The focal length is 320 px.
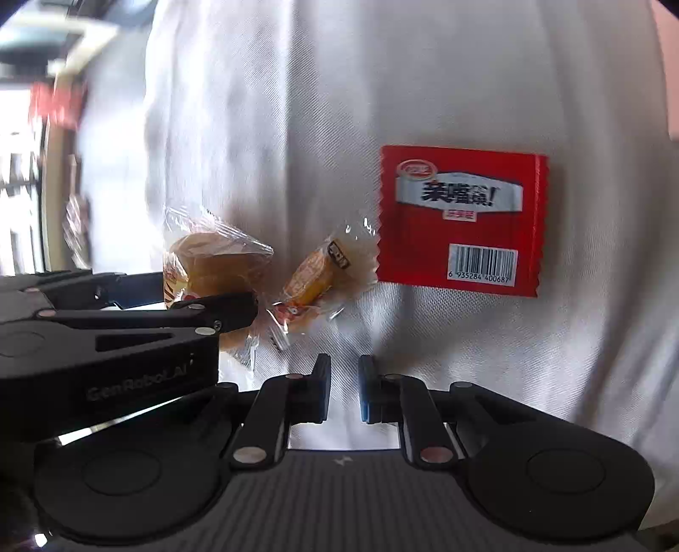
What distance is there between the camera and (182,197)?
0.193 m

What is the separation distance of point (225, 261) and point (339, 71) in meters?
0.116

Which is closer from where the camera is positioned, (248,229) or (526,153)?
(526,153)

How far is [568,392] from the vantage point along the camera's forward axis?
0.420 feet

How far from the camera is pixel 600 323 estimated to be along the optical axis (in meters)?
0.114

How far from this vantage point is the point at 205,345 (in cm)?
10.4

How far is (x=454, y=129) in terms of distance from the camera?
4.79 inches

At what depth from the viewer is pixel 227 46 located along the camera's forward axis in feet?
0.492

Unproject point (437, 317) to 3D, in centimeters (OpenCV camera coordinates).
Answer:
(4.5, 1.4, 14.8)

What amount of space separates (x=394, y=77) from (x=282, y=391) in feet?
0.461

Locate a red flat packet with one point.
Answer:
(458,221)

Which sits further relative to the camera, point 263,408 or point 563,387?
point 563,387

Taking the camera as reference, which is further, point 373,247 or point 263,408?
point 373,247

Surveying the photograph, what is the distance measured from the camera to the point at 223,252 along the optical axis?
161 mm

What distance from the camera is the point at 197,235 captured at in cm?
16.4

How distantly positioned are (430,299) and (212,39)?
0.219m

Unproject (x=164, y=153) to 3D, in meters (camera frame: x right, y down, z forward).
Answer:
(-0.133, -0.100, 0.192)

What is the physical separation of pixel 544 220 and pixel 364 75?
10.8 centimetres

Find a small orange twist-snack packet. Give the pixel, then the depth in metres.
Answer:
[314,276], 0.155 metres
